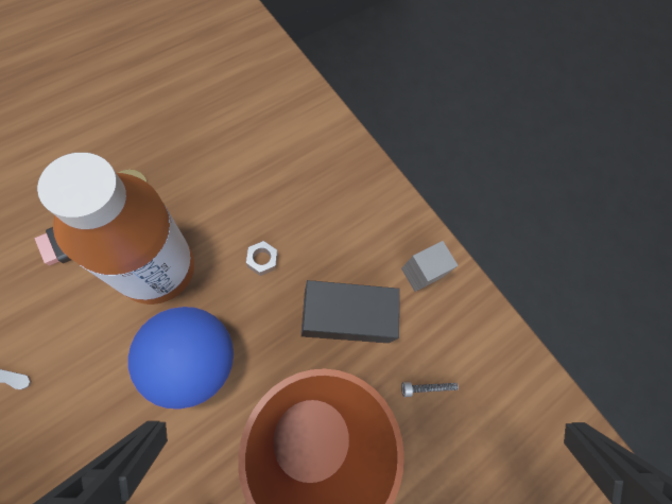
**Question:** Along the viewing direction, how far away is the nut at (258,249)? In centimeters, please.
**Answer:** about 29.5 cm

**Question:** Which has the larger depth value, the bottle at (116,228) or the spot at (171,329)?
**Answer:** the spot at (171,329)

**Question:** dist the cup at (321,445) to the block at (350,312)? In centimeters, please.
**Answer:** about 8.3 cm

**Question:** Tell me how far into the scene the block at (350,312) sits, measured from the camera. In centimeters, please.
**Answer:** about 26.7 cm

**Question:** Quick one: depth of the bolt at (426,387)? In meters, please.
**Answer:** about 0.279 m

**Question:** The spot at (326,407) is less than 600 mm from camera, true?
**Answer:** yes

